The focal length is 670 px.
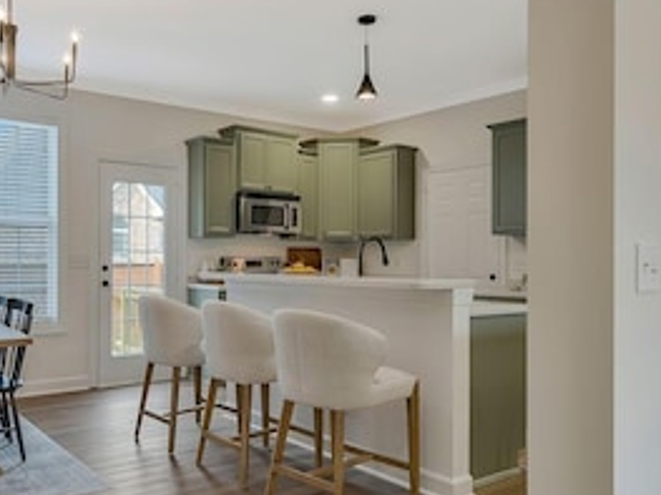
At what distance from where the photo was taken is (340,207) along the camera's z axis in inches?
272

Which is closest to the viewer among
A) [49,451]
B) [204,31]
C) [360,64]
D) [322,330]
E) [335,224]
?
[322,330]

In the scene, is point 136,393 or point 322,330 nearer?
point 322,330

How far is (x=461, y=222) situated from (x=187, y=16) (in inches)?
131

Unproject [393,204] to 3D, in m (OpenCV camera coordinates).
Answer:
(0.56, -0.41, 6.59)

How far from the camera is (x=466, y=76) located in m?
5.78

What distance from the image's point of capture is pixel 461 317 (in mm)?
3213

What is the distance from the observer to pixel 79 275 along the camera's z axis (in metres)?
5.48

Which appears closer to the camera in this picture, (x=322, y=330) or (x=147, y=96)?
(x=322, y=330)

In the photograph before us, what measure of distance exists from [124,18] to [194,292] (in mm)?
2766

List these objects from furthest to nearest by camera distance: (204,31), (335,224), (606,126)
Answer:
(335,224)
(204,31)
(606,126)

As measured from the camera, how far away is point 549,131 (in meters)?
1.74

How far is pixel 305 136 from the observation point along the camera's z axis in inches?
285

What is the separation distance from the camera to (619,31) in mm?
1633

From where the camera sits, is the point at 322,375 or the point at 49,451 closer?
the point at 322,375

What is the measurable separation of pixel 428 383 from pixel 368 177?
3.78 m

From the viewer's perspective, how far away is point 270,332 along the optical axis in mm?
3262

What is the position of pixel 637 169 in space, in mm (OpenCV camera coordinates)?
(708, -182, 1682)

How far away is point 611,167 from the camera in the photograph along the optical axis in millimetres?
1613

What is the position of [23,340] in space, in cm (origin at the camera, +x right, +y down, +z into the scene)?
(-155, 47, 316)

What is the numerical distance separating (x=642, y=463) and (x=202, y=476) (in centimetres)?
229

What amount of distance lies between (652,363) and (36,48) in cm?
457

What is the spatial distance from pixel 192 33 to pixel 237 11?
1.71ft
